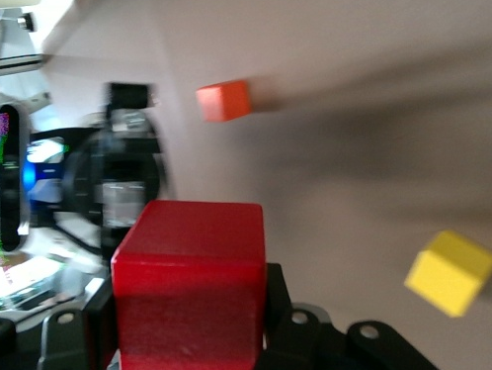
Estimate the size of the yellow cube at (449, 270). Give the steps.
True size ~ 6.9 cm
Opposite edges: (429, 301), (470, 240)
Size in pixels = sqrt((470 - 429)**2 + (301 - 240)**2) = 73 px
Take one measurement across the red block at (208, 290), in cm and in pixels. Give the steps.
True size ~ 5.2 cm
Opposite edges: (114, 290), (265, 290)
Size in pixels = 265 - 114 = 151 px
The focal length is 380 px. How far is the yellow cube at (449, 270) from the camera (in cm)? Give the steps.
Distance = focal length * true size / size in pixels = 380 * 6.9 / 73 = 35.9 cm
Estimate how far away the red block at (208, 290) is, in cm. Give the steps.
Distance = focal length * true size / size in pixels = 380 * 5.2 / 151 = 13.1 cm
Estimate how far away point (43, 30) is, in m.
1.13
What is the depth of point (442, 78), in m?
0.34
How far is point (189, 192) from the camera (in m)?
0.74
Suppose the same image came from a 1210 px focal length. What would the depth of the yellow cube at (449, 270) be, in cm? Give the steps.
Distance = focal length * true size / size in pixels = 1210 * 6.9 / 73 = 114.4 cm
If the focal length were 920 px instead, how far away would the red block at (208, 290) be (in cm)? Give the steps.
Distance = focal length * true size / size in pixels = 920 * 5.2 / 151 = 31.7 cm
